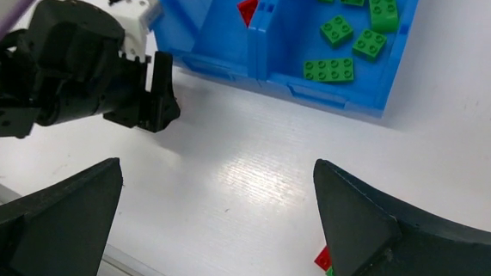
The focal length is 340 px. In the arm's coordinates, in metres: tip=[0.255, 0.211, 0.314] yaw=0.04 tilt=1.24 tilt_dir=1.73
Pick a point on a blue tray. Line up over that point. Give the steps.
Blue tray: pixel (201, 29)
Going straight down, the gripper lands at: (302, 217)
Gap right in the image ≈ -0.135 m
Gap up in the image ≈ 0.288 m
Image right, in the arm's axes = (cos(yaw), sin(yaw)) = (cos(0.04), sin(0.04)) = (0.999, 0.040)
Image up, in the arm's axes = (-sin(yaw), cos(yaw)) = (-0.040, 0.999)
Move = gap right × image right + gap up × image up = -0.135 × (0.999, 0.040) + 0.288 × (-0.040, 0.999) = (-0.146, 0.282) m
Target = tip + move = (0.255, 0.211) + (-0.146, 0.282) = (0.109, 0.493) m
Distance to move = √((-0.146)² + 0.282²) = 0.318 m
Lined up already (within 0.02 m)? 0.318 ≥ 0.02, so no
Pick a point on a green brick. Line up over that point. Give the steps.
Green brick: pixel (329, 70)
Going straight down, the gripper lands at: (302, 217)
Gap right in the image ≈ 0.050 m
Gap up in the image ≈ 0.184 m
Image right, in the arm's axes = (cos(yaw), sin(yaw)) = (cos(0.04), sin(0.04)) = (0.999, 0.040)
Image up, in the arm's axes = (-sin(yaw), cos(yaw)) = (-0.040, 0.999)
Move = gap right × image right + gap up × image up = 0.050 × (0.999, 0.040) + 0.184 × (-0.040, 0.999) = (0.043, 0.186) m
Target = tip + move = (0.255, 0.211) + (0.043, 0.186) = (0.298, 0.397) m
Distance to move = √(0.043² + 0.186²) = 0.191 m
Lined up already (within 0.02 m)? 0.191 ≥ 0.02, so no
